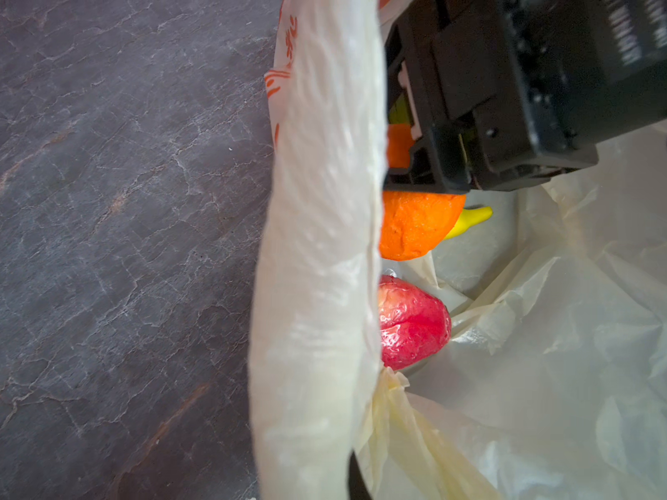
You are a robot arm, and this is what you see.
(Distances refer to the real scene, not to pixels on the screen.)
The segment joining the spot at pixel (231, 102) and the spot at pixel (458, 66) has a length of 249 mm.
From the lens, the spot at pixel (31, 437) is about 185 mm away.
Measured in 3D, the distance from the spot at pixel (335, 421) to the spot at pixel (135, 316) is 211 mm.
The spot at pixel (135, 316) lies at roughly 213 mm from the camera.
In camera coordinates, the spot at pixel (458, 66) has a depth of 94 mm.
